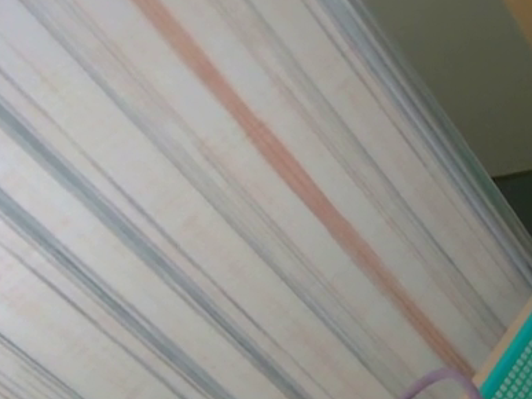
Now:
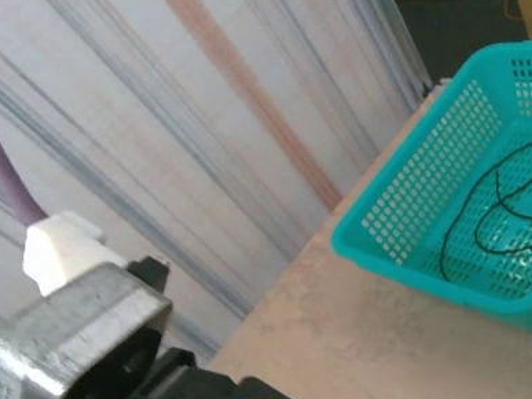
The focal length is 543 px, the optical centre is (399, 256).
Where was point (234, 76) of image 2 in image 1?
[378, 278]
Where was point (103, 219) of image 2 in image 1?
out of view
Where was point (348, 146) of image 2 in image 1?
[476, 325]
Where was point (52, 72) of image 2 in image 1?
[249, 292]
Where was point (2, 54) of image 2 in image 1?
[218, 284]
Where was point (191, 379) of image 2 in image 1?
moved
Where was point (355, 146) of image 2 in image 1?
[482, 325]
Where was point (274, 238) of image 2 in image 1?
out of view
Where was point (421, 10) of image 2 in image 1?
out of view
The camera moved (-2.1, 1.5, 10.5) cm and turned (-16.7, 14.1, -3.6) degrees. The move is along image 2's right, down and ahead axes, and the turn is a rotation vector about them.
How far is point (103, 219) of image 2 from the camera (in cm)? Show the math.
Same point in image 1: out of view, so can't triangulate
Depth ≈ 64.5 cm
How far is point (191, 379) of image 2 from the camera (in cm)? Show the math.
Same point in image 1: it moved, so can't triangulate
Depth ≈ 20.7 cm
